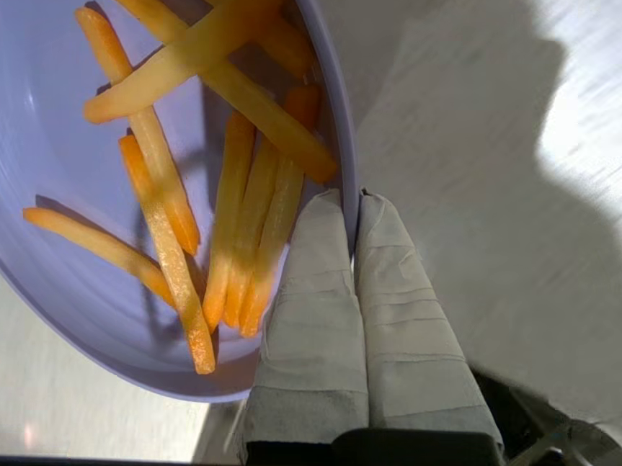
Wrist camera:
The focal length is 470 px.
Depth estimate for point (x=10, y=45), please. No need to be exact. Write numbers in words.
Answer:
one hundred ninety-one millimetres
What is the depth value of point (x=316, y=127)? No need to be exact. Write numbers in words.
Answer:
one hundred forty-five millimetres
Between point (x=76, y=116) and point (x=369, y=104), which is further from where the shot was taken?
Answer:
point (x=76, y=116)
